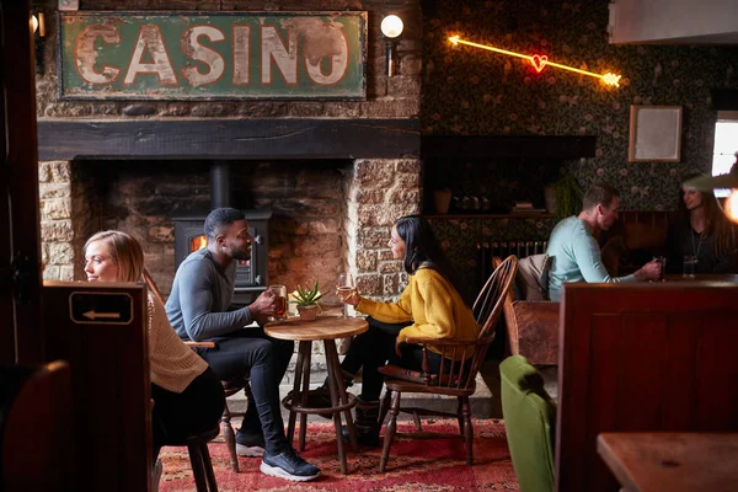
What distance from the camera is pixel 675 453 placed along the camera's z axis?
6.52 ft

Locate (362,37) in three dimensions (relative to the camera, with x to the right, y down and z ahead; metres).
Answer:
(-0.04, -1.24, 5.01)

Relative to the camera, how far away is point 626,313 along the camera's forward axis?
2.62m

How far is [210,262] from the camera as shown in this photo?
3.95 metres

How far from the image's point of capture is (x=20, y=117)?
2201 millimetres

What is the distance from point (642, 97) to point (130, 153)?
381 centimetres

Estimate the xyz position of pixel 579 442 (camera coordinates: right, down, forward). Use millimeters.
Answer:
(655, 609, 2617)

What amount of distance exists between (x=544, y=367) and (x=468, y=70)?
2.26 metres

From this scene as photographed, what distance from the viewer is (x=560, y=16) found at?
6.27 m

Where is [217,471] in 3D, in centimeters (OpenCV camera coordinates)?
(-72, 106, 397)

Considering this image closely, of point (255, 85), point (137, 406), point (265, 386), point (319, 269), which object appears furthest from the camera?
point (319, 269)

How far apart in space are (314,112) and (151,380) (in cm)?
248

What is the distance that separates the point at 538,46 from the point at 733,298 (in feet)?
13.2

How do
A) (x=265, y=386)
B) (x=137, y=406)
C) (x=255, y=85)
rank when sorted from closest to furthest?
1. (x=137, y=406)
2. (x=265, y=386)
3. (x=255, y=85)

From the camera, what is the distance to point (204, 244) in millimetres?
5539

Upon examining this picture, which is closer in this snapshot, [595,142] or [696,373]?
[696,373]

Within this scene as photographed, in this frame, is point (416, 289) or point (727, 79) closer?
point (416, 289)

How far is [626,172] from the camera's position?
6.47m

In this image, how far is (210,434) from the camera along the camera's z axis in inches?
122

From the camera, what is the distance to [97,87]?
497 centimetres

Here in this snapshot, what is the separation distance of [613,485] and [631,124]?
4299mm

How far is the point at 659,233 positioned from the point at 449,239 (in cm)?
162

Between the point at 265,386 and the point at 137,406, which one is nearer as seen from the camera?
the point at 137,406
